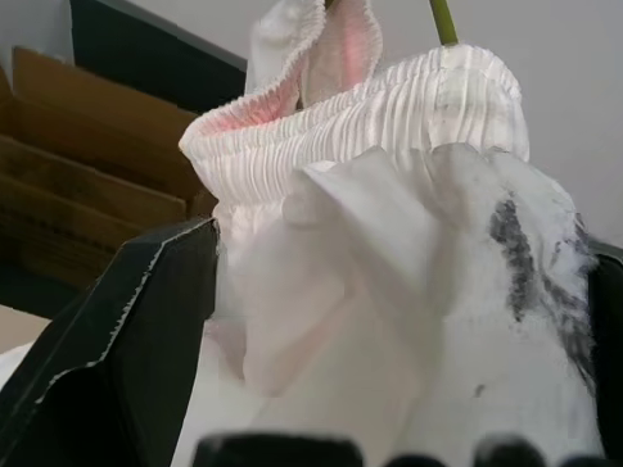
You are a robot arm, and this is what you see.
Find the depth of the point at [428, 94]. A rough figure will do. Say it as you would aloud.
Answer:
Eleven centimetres
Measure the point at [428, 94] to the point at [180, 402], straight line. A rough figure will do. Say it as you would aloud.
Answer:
Eight centimetres
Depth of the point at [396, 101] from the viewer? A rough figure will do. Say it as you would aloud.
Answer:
Eleven centimetres
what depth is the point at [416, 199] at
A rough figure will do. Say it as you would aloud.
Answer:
Eight centimetres
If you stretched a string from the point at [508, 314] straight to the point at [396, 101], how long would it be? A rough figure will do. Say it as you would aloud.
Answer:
Six centimetres
